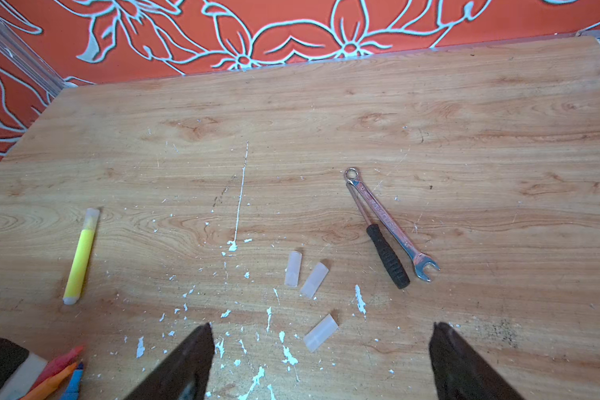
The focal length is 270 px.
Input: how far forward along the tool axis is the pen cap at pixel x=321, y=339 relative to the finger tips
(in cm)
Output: Approx. 11.5 cm.
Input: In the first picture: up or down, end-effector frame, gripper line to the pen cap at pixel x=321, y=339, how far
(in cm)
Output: Down: 16.6 cm.
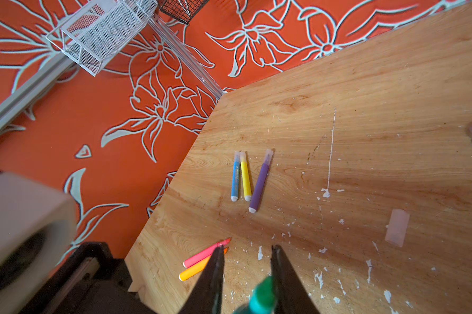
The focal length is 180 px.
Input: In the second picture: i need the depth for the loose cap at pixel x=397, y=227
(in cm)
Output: Approx. 19.7 cm.
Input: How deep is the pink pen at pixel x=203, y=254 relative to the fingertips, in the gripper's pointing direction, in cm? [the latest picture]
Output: Approx. 17.1 cm.
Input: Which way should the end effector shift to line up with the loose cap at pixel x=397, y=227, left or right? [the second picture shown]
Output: Right.
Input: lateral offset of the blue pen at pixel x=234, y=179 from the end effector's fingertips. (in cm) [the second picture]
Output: Left: 2.7 cm.
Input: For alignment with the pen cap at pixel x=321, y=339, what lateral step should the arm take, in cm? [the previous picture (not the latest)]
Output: Right: 0.2 cm.
